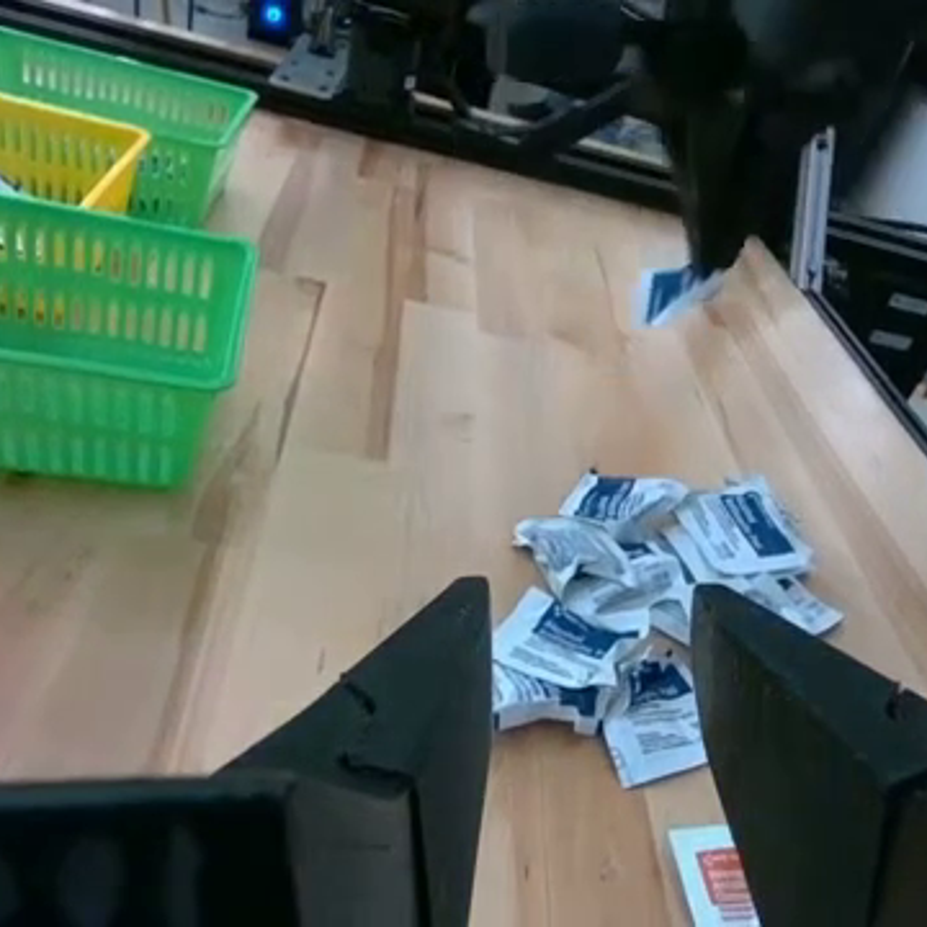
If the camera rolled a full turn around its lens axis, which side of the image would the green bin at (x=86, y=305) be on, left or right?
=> left
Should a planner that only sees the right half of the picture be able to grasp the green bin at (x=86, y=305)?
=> no
